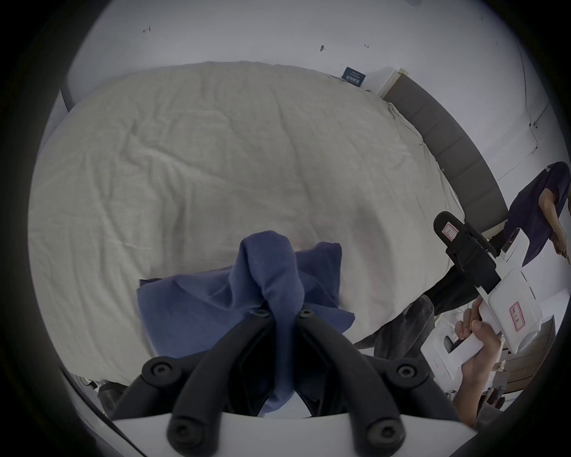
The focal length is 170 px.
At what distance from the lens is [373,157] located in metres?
0.44

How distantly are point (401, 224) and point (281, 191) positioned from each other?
0.32 m

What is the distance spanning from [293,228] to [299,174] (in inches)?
4.62

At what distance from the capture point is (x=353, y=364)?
47mm

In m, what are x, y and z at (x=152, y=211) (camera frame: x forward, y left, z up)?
(0.213, 0.212, 0.029)

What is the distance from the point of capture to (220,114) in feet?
1.06

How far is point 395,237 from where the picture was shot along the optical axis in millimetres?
352

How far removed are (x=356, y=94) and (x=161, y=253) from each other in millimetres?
1088

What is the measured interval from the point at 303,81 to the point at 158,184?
72.9 centimetres

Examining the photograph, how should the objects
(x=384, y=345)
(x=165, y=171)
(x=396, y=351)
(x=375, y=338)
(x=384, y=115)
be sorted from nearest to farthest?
(x=165, y=171), (x=396, y=351), (x=384, y=345), (x=375, y=338), (x=384, y=115)

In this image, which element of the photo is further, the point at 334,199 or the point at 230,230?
the point at 334,199

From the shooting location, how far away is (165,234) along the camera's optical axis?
0.21m

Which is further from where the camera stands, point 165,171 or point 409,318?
point 409,318

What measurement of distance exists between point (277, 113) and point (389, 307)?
539mm

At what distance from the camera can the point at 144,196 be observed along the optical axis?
21.4cm

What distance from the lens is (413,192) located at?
0.46 meters

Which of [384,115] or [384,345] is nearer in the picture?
[384,345]

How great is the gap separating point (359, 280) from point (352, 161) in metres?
0.29

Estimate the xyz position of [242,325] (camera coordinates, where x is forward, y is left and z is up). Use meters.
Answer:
(0.077, 0.023, -0.050)

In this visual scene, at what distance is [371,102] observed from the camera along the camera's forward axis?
70.6 cm

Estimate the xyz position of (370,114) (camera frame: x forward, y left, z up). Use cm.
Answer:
(59.5, -38.8, 52.8)

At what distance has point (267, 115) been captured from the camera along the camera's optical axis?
36.8 centimetres

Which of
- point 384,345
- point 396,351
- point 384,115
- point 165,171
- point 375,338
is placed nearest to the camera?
point 165,171
